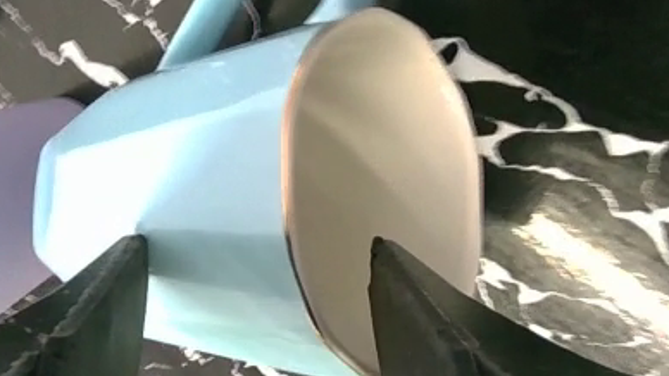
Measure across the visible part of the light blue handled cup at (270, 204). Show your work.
Actual size ≈ 9.2 cm
Edge pixels: (149, 337), (426, 36)
Size in the image = √((426 − 149)² + (337 − 36)²) = 409 px
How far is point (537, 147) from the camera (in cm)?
17.3
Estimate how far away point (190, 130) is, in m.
0.132
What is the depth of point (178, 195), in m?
0.133
